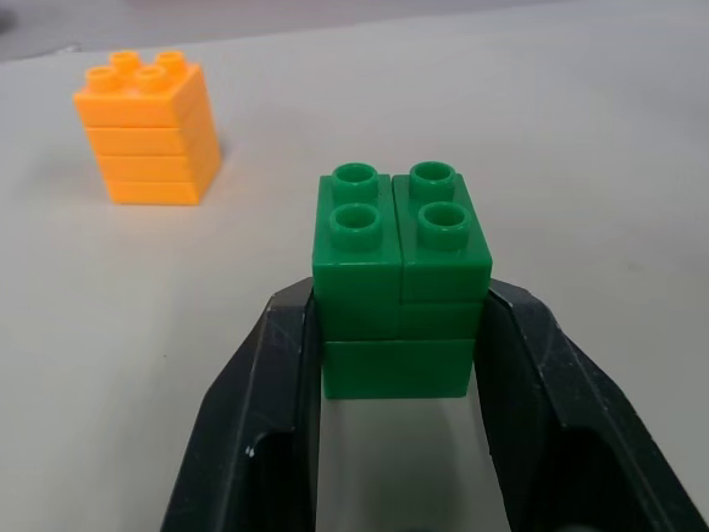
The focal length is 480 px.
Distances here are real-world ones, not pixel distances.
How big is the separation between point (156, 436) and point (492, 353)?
0.227ft

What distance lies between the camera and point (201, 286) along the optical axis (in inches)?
5.22

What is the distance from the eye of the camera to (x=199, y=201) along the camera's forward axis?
0.550 feet

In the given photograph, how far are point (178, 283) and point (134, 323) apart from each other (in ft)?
0.06

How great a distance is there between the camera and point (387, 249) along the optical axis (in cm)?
8.4

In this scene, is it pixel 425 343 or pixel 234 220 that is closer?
pixel 425 343

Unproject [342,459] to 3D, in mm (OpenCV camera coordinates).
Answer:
(-2, 37, 91)

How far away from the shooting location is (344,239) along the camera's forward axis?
8.2cm

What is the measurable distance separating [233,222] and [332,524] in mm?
102

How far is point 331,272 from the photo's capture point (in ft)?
0.27

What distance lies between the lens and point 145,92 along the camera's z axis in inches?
5.95

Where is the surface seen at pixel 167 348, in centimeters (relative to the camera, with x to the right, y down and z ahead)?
(-4.5, 2.0, 11.5)

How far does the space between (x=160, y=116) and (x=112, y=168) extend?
0.03m

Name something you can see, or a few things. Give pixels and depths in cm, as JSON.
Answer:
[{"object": "green cube", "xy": [409, 273], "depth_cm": 8.2}]

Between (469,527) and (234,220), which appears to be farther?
(234,220)

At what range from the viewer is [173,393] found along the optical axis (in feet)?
0.34

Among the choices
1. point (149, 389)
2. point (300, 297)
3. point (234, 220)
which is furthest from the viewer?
point (234, 220)

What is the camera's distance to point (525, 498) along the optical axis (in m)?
0.07
